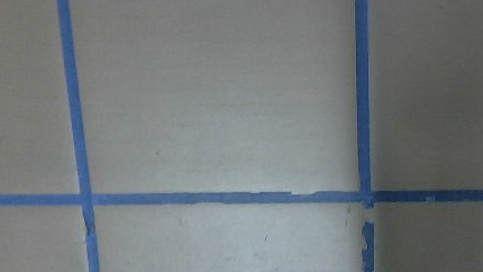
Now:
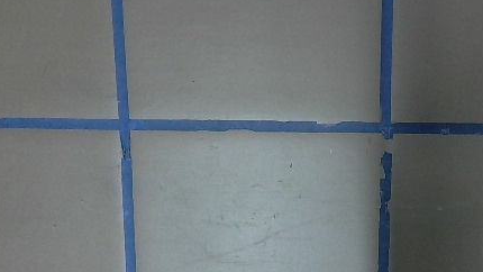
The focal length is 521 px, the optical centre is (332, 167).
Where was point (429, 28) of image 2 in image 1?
[409, 90]
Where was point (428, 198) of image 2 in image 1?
[414, 269]
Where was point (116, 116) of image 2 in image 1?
[77, 191]
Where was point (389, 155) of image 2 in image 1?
[370, 225]
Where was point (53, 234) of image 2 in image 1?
out of view
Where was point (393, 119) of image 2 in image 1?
[374, 188]
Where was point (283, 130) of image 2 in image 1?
[256, 202]
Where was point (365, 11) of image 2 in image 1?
[339, 74]
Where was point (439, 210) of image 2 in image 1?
out of view
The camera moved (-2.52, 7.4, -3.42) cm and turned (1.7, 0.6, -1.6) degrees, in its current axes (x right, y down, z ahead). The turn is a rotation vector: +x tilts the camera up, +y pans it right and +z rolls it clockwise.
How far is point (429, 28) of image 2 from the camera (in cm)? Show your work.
In image 1: (409, 90)
Lens distortion: small
With the camera's turn undone = (409, 90) rotated by (-1.7, -0.6, 1.6) degrees = (405, 108)
Shift in y = 108 - 28 = 80 px
Pixels from centre = 108 - 167 = -59 px
Depth = (focal length * move down - pixels from centre * move ahead) / shift = (521 * 7.4 - (-59) * (-3.42)) / 80 = (3855.4 - 201.78) / 80 = 3653.62 / 80 = 45.7 cm
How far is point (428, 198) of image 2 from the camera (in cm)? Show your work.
In image 1: (414, 269)
Lens distortion: small
With the camera's turn undone = (414, 269) rotated by (-1.7, -0.6, 1.6) degrees = (406, 287)
Shift in y = 287 - 198 = 89 px
Pixels from centre = 287 - 167 = 120 px
Depth = (focal length * move down - pixels from centre * move ahead) / shift = (521 * 7.4 - 120 * (-3.42)) / 89 = (3855.4 - (-410.4)) / 89 = 4265.8 / 89 = 47.9 cm
